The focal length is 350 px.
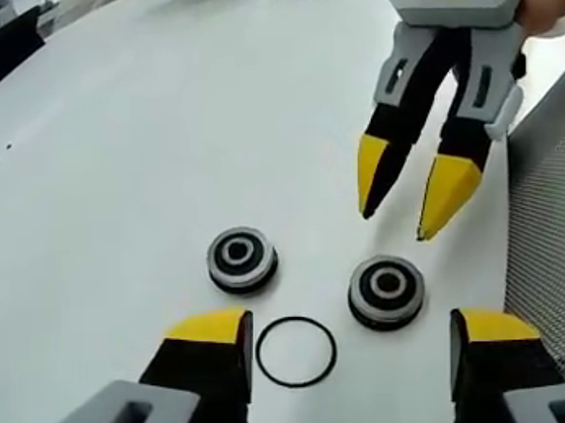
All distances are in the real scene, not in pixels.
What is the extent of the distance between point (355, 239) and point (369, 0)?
57.0 centimetres

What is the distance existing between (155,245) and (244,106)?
0.181 m

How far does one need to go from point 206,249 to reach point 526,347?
0.205 meters

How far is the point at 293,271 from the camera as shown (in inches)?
8.60

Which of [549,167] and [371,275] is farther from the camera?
[549,167]

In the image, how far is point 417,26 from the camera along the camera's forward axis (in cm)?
18.8

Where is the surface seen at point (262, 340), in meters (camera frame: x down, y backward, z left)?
(0.074, -0.191, 0.015)

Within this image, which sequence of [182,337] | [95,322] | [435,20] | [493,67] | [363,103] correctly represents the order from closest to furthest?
[182,337]
[493,67]
[435,20]
[95,322]
[363,103]

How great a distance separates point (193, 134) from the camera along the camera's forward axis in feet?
1.095

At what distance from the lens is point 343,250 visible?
0.223 m

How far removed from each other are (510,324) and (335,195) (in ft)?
0.591

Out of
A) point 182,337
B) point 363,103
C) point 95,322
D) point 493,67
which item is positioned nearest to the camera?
point 182,337

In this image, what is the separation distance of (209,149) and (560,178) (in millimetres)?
305

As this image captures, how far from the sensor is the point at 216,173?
0.290 m

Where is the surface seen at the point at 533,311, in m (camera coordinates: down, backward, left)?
(0.073, -0.176, -0.156)

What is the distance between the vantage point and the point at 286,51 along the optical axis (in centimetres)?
44.0

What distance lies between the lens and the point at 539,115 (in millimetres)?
238

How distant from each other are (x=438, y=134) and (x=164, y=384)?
29.3 cm

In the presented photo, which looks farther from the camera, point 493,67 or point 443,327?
point 443,327

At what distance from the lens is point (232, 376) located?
0.083 m

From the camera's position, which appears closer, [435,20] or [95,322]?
[435,20]

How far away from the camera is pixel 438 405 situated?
14.7 cm

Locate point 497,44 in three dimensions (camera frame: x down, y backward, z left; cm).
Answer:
(-9.0, -14.6, -11.5)
